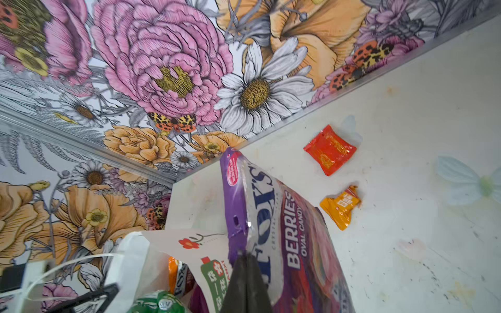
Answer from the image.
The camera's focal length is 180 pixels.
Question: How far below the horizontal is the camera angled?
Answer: 43 deg

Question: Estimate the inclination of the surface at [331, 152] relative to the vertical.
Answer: 77 deg

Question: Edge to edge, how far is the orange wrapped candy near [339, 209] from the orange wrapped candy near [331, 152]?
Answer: 2.1 in

